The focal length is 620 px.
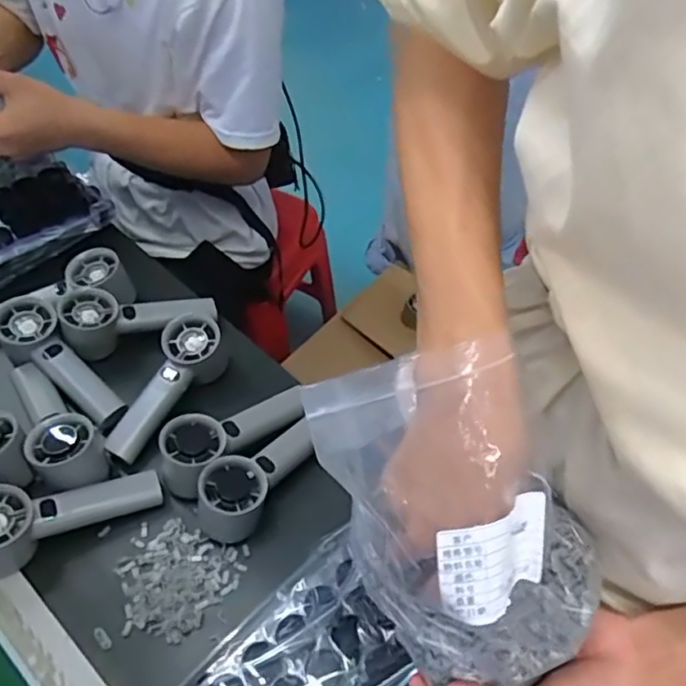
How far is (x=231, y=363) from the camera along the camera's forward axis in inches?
26.21

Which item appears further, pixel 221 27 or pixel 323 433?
pixel 221 27

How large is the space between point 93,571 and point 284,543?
164mm

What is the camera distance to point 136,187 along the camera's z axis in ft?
3.053

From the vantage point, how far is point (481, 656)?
342 millimetres

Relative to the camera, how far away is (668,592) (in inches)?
14.07

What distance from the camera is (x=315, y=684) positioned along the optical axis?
1.490 ft

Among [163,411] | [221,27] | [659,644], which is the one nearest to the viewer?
[659,644]

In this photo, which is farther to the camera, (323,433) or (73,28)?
(73,28)

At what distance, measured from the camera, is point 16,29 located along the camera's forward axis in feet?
2.843

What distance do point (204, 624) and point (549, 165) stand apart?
441 mm

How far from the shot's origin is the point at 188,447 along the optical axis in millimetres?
554

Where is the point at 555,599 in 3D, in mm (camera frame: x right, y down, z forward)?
(117, 142, 339)

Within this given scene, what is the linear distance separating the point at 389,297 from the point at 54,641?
2.763 feet

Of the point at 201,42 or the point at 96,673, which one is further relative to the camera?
the point at 201,42

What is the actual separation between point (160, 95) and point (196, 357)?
38.4 centimetres

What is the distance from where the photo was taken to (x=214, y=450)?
56.0 cm

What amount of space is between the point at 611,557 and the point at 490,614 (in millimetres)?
120

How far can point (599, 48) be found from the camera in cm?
19.5

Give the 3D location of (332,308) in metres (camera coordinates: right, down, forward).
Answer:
(-0.026, -0.085, 1.540)

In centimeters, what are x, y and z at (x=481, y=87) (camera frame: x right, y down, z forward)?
(7.2, -13.3, 32.3)

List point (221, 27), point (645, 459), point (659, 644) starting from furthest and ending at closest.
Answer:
point (221, 27) → point (659, 644) → point (645, 459)

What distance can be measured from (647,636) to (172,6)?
28.05 inches
